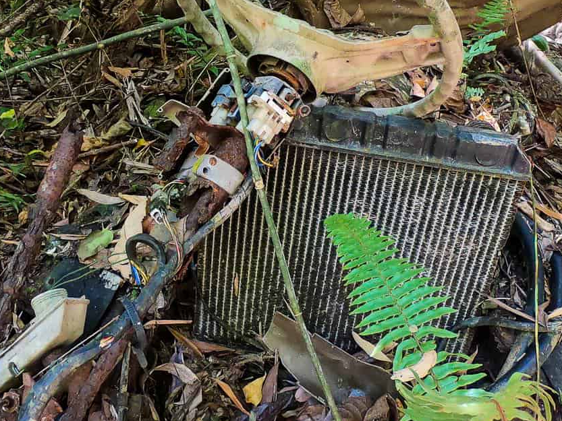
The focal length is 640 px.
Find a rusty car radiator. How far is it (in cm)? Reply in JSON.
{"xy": [373, 184], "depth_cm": 89.3}
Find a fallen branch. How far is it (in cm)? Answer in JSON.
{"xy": [5, 304], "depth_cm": 66.5}
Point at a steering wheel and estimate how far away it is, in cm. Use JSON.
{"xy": [305, 38], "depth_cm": 76.6}
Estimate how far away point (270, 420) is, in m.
0.853
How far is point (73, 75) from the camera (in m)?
1.240
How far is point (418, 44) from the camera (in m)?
0.767
